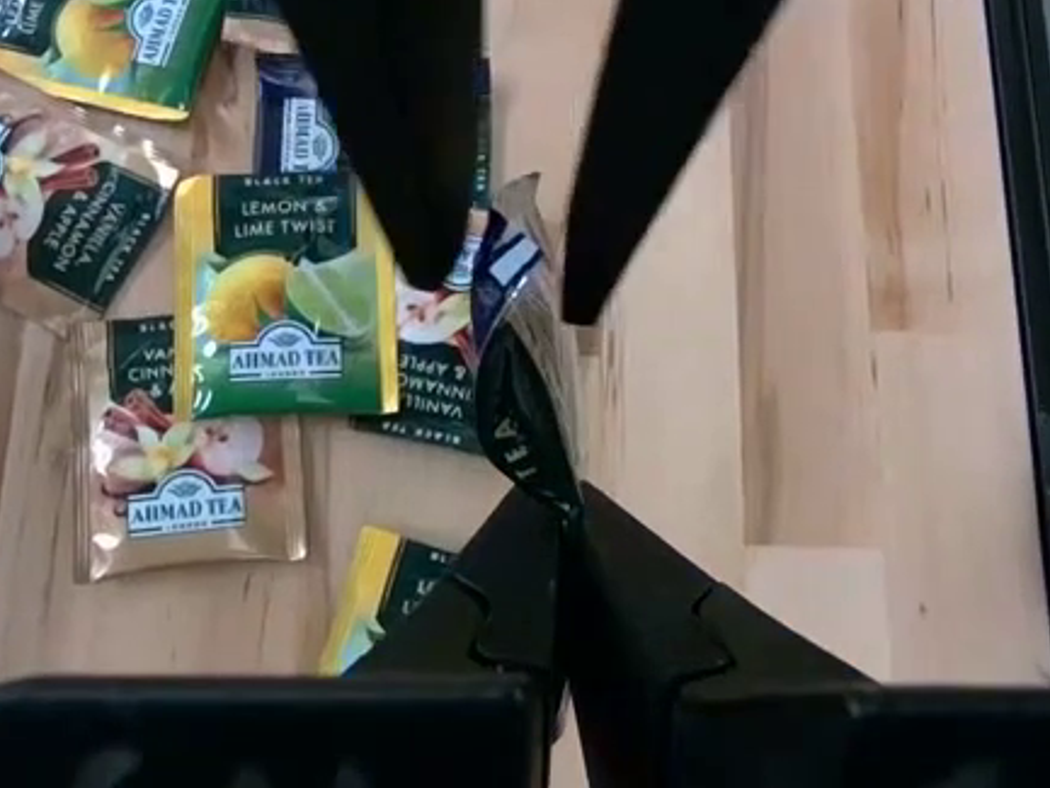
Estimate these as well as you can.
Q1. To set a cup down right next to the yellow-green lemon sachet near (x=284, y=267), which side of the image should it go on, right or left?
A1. left

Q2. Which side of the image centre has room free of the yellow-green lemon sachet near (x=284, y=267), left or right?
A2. right

